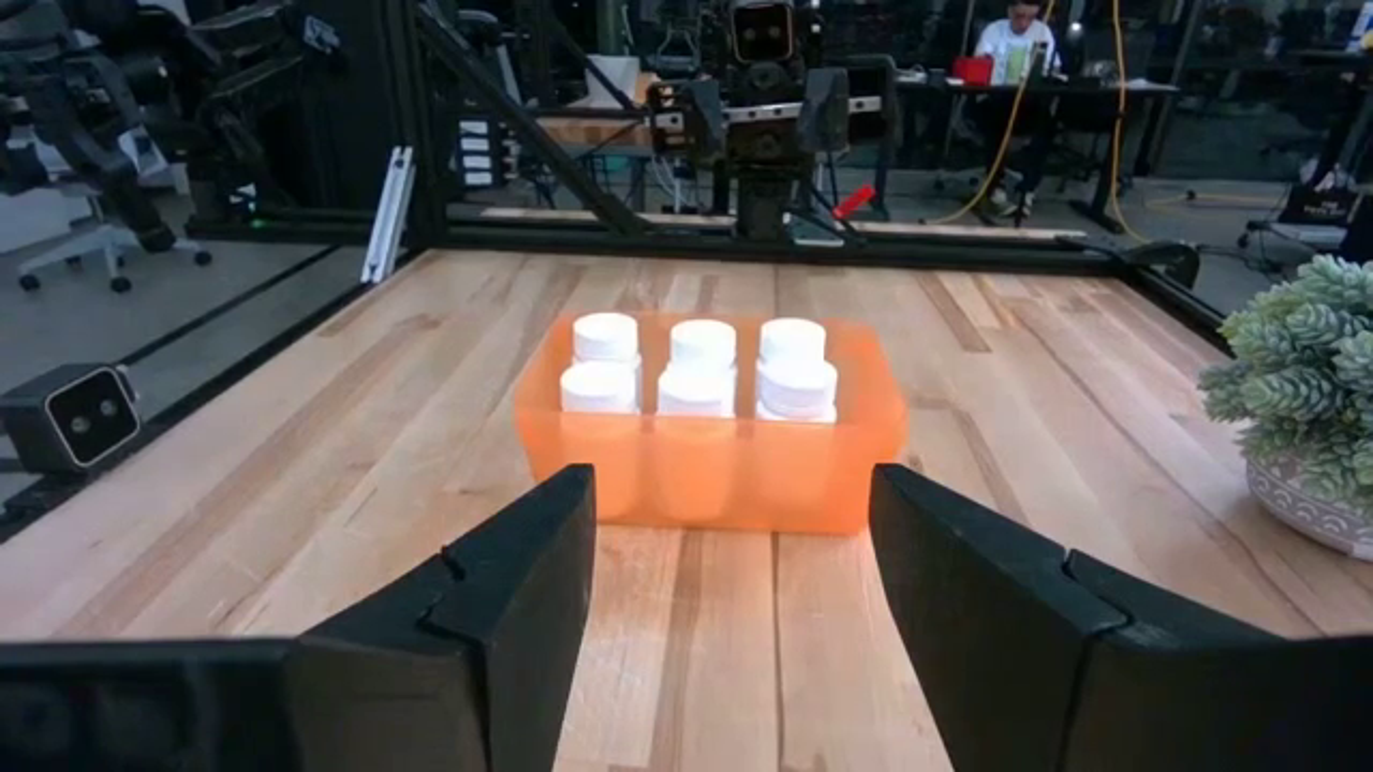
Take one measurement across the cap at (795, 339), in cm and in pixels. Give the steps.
Real size ≈ 3.2 cm
Edges: (762, 339), (824, 339)
Apparent size = 824 - 762 = 62 px
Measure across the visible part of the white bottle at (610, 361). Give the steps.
Real size ≈ 3.3 cm
Edges: (573, 361), (640, 361)
Apparent size = 640 - 573 = 67 px
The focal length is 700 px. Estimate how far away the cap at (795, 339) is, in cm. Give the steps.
Distance = focal length * real size / apparent size = 700 * 3.2 / 62 = 36.1 cm
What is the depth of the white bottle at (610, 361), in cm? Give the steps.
Distance = focal length * real size / apparent size = 700 * 3.3 / 67 = 34.5 cm
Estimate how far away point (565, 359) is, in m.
0.374
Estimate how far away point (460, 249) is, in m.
0.760
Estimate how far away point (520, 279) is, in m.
0.675
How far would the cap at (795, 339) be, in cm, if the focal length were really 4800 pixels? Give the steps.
Distance = focal length * real size / apparent size = 4800 * 3.2 / 62 = 247.7 cm
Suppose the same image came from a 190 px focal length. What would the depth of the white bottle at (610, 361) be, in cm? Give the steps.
Distance = focal length * real size / apparent size = 190 * 3.3 / 67 = 9.4 cm
